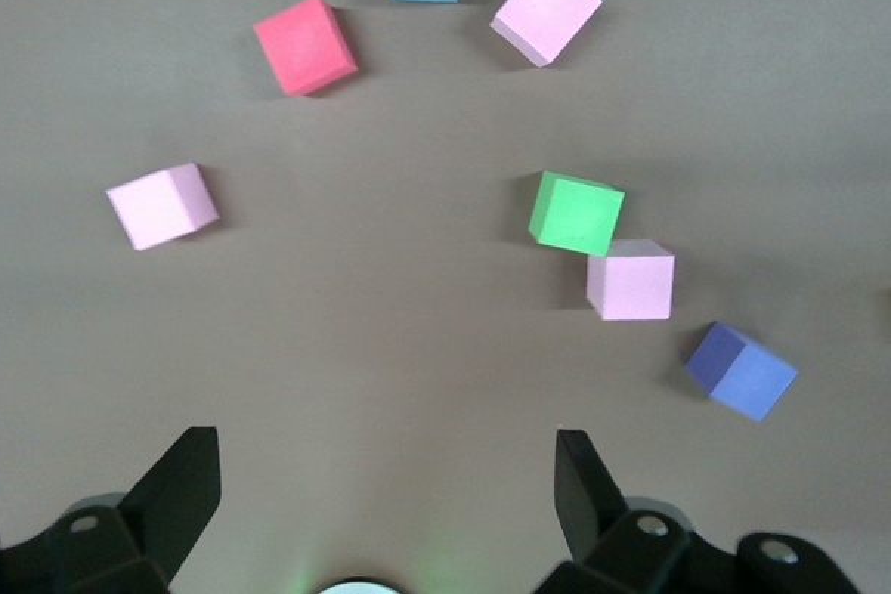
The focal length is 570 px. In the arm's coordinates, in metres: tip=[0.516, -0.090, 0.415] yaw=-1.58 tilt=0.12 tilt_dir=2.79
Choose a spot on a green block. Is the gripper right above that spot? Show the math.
Green block: at (574, 217)
Where the gripper would land: (429, 223)
Error right in the picture: about 0.130 m
Error up in the picture: about 0.014 m
Picture right, in the arm's axes = (cos(yaw), sin(yaw)) = (cos(-1.58), sin(-1.58)) = (-0.009, -1.000)
Picture up, in the arm's axes = (-sin(yaw), cos(yaw)) = (1.000, -0.009)
Move = error right * picture right + error up * picture up = 0.130 * (-0.009, -1.000) + 0.014 * (1.000, -0.009) = (0.013, -0.130) m
New position = tip + move = (0.516, -0.090) + (0.013, -0.130) = (0.529, -0.220) m
Distance to move = sqrt(0.013^2 + (-0.130)^2) = 0.131 m
Lined up (within 0.02 m)? 0.131 >= 0.02, so no
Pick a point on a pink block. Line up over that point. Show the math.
Pink block: at (547, 9)
Where the gripper would land: (429, 223)
Error right in the picture: about 0.102 m
Error up in the picture: about 0.188 m
Picture right, in the arm's axes = (cos(yaw), sin(yaw)) = (cos(-1.58), sin(-1.58)) = (-0.009, -1.000)
Picture up, in the arm's axes = (-sin(yaw), cos(yaw)) = (1.000, -0.009)
Move = error right * picture right + error up * picture up = 0.102 * (-0.009, -1.000) + 0.188 * (1.000, -0.009) = (0.187, -0.104) m
New position = tip + move = (0.516, -0.090) + (0.187, -0.104) = (0.703, -0.194) m
Distance to move = sqrt(0.187^2 + (-0.104)^2) = 0.214 m
Lined up already (within 0.02 m)? 0.214 >= 0.02, so no
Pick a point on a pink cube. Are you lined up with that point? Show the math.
Pink cube: at (160, 206)
Where the gripper would land: (429, 223)
Error right in the picture: about -0.241 m
Error up in the picture: about 0.030 m
Picture right, in the arm's axes = (cos(yaw), sin(yaw)) = (cos(-1.58), sin(-1.58)) = (-0.009, -1.000)
Picture up, in the arm's axes = (-sin(yaw), cos(yaw)) = (1.000, -0.009)
Move = error right * picture right + error up * picture up = -0.241 * (-0.009, -1.000) + 0.030 * (1.000, -0.009) = (0.032, 0.241) m
New position = tip + move = (0.516, -0.090) + (0.032, 0.241) = (0.548, 0.151) m
Distance to move = sqrt(0.032^2 + 0.241^2) = 0.243 m
Lined up (within 0.02 m)? 0.243 >= 0.02, so no
